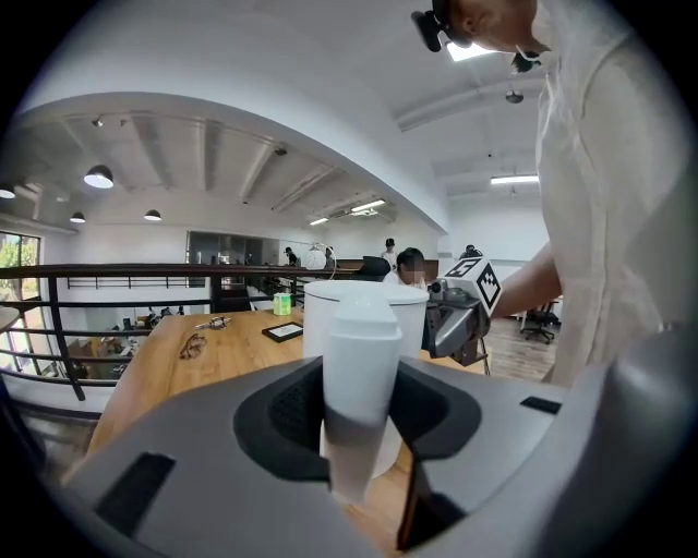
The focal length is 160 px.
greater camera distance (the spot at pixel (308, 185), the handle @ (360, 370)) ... The spot at pixel (308, 185)
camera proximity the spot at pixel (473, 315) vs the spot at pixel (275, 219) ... The spot at pixel (473, 315)
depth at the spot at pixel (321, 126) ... 1.2 m
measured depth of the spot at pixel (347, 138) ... 1.4 m
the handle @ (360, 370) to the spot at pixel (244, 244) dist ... 6.7 m
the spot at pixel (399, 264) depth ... 1.2 m
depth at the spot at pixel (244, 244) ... 5.4 m
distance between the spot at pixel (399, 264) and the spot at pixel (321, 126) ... 1.5 m
